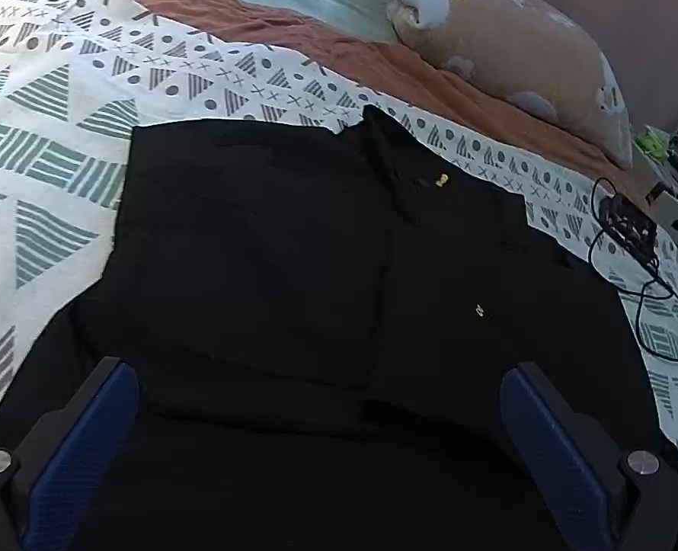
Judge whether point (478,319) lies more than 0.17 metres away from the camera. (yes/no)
yes
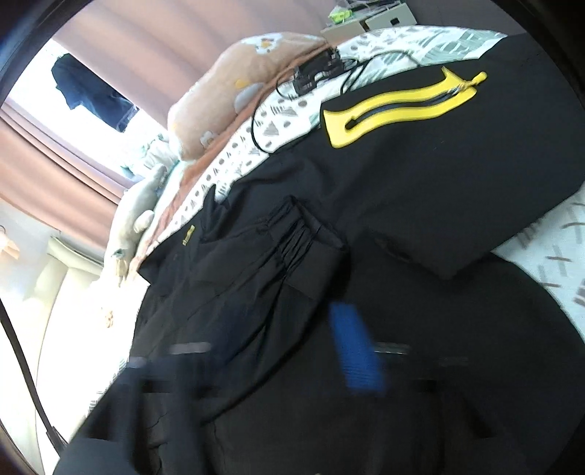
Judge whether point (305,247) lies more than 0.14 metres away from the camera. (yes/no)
yes
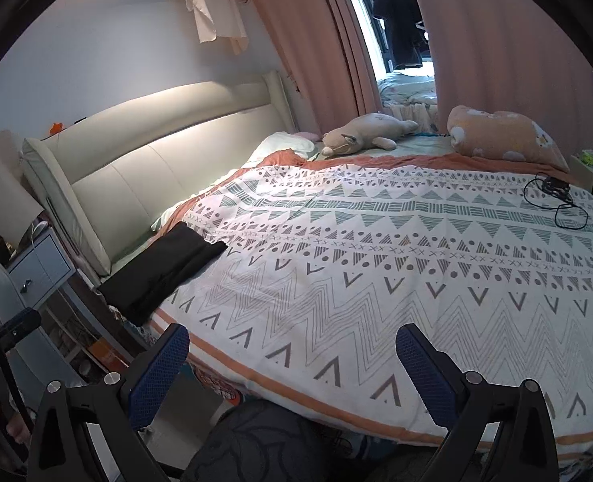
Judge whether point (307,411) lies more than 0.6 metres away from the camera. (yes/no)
no
